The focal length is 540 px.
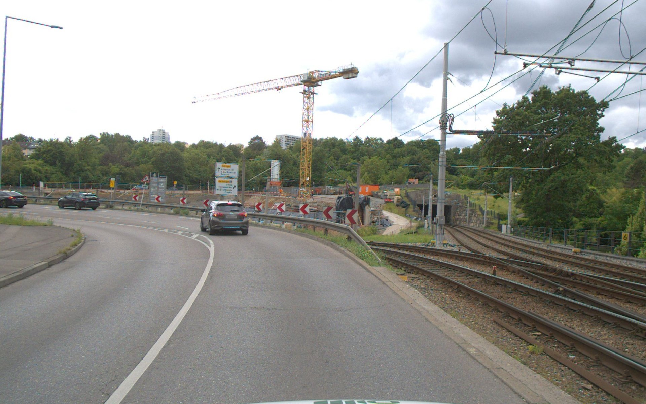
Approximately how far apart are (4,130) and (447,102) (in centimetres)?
2598

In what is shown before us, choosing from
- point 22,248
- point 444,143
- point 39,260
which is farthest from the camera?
point 444,143

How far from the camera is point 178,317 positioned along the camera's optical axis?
774 cm

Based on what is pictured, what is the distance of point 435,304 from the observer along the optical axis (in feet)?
29.9

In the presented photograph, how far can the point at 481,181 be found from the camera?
79.8 meters

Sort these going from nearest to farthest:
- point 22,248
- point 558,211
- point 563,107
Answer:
point 22,248 → point 563,107 → point 558,211

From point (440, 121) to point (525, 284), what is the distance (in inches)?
816

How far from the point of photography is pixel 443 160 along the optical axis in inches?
1302

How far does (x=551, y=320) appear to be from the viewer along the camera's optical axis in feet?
25.5

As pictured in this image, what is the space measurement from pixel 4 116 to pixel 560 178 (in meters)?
59.6

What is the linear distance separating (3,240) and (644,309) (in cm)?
1957

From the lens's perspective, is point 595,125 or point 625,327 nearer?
point 625,327

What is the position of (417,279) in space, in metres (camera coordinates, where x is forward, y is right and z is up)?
(13.86, 2.27, -1.98)

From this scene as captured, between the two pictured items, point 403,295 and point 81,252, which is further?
point 81,252

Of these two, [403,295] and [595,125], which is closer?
[403,295]

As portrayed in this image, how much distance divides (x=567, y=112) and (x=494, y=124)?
31.0ft

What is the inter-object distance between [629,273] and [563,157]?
6034cm

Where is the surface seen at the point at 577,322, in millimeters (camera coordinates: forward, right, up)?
(8673, 3981, -1876)

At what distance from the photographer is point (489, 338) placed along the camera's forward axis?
7.13 m

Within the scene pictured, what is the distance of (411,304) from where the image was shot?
9.04 metres

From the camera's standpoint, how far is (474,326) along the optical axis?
8.00 m

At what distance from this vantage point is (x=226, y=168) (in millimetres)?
40402

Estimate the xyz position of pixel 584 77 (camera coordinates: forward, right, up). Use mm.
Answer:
(12308, 5813, 2608)
